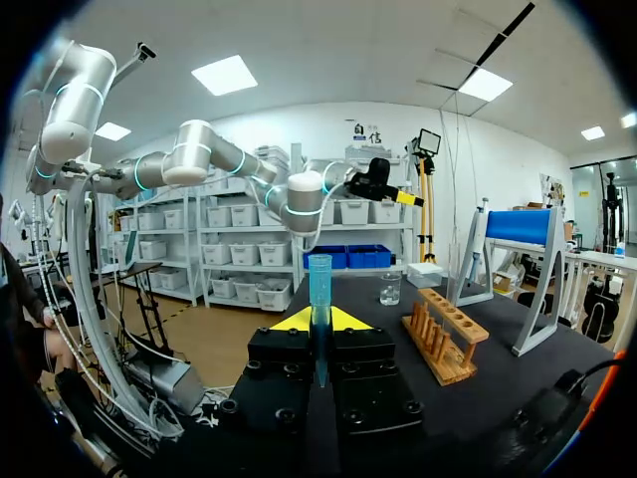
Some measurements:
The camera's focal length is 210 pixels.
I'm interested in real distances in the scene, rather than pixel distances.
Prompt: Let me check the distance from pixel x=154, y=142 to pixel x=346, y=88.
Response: 342.2 centimeters

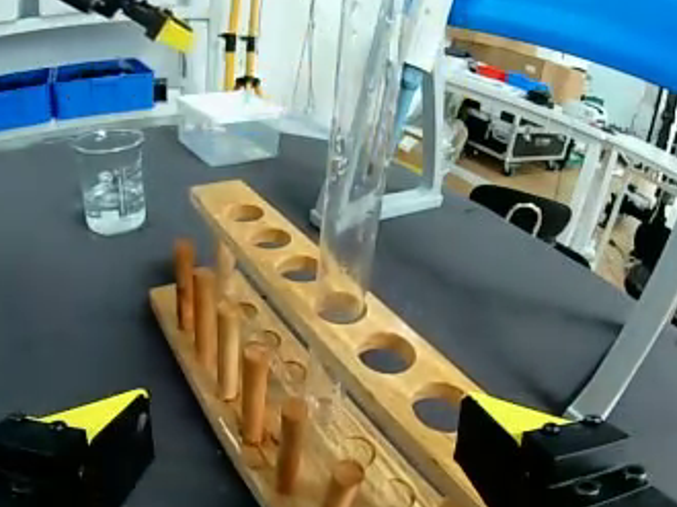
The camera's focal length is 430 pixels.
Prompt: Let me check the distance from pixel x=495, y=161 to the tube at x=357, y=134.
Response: 355.8 centimeters

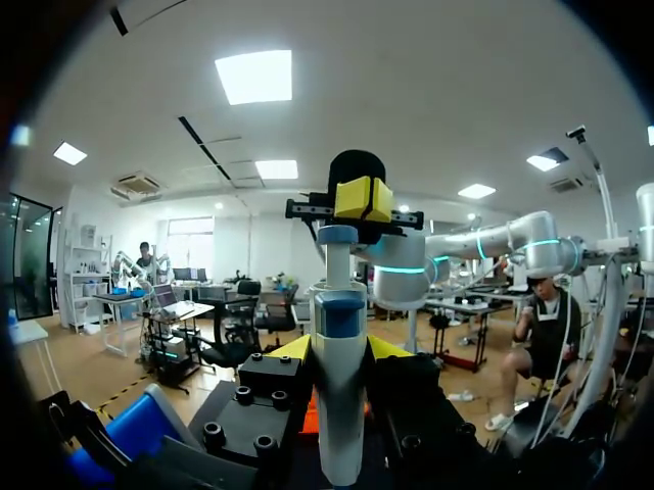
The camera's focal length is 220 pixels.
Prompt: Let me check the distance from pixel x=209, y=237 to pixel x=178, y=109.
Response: 411.4 centimeters

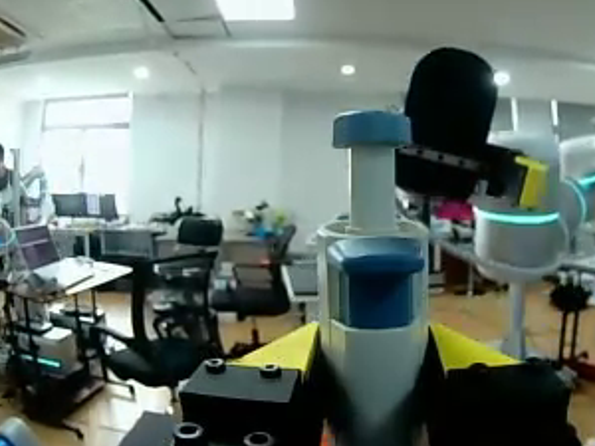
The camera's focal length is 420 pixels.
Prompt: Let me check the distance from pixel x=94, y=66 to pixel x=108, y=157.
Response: 159.3 centimeters

